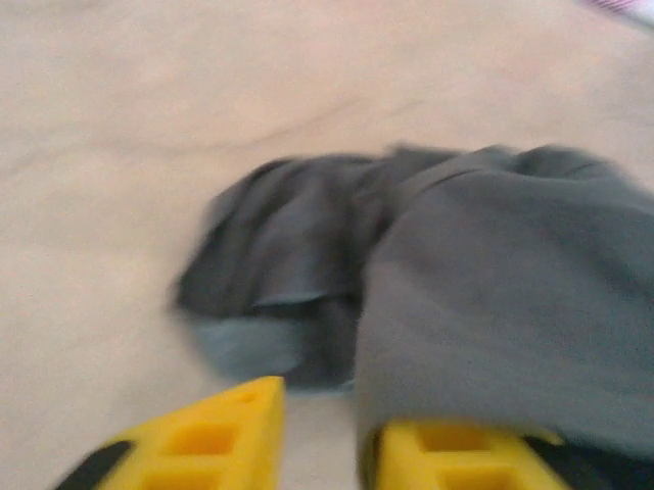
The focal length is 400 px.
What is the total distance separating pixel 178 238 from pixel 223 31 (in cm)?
17.6

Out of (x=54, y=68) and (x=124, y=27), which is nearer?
(x=54, y=68)

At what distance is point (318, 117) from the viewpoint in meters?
0.32

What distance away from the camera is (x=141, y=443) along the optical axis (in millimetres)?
63

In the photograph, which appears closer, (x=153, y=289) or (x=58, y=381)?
(x=58, y=381)

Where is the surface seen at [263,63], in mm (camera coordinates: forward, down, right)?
(316, -144, -46)

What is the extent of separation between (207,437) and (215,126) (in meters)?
0.25

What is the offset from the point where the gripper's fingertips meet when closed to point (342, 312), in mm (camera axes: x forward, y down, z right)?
(146, 4, 12)

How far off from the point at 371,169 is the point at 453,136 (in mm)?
135

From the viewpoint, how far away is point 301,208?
251mm

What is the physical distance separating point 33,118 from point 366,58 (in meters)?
0.26

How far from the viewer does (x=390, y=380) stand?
0.08 meters

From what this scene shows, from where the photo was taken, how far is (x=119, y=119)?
0.26 meters

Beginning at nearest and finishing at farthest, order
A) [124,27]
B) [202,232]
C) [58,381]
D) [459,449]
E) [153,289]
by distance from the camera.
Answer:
1. [459,449]
2. [58,381]
3. [153,289]
4. [202,232]
5. [124,27]

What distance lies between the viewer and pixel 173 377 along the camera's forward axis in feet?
0.73

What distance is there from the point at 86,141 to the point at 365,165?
0.18 m

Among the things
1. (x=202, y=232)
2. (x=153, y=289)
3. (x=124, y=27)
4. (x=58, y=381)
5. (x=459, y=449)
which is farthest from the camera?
(x=124, y=27)

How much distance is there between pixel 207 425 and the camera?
0.07m

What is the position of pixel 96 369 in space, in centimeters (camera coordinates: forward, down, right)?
(21.0, 6.5, -11.8)

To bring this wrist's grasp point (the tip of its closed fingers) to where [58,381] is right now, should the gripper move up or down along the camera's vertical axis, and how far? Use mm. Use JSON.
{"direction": "down", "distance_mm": 34}

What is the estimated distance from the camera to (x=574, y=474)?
0.179 feet

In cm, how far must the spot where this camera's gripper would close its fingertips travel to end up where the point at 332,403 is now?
16.8

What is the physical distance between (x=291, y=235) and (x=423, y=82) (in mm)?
233

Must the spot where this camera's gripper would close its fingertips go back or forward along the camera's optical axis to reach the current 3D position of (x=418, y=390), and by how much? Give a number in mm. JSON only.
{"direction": "back", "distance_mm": 20}

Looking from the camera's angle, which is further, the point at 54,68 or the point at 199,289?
the point at 54,68

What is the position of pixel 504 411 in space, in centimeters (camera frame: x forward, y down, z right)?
(6.6, 2.8, 3.1)

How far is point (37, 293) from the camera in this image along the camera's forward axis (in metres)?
0.21
